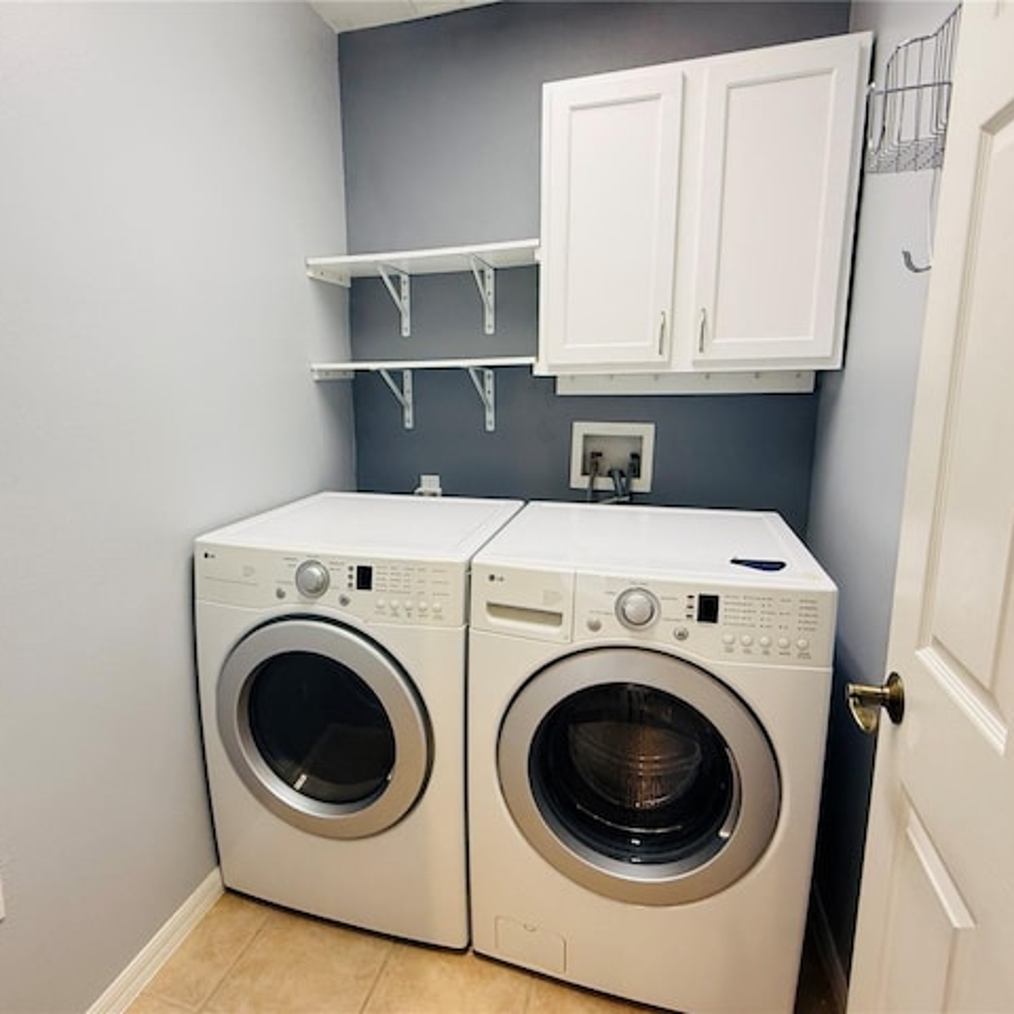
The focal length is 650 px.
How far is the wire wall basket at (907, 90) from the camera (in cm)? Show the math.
Endpoints: (956, 5), (936, 171)
Actual span ≈ 30.9 cm
Span in pixels = √((956 - 936)² + (171 - 5)²) = 167 px
Depth = focal length × actual span / span in pixels = 650 × 30.9 / 167 = 120.3 cm
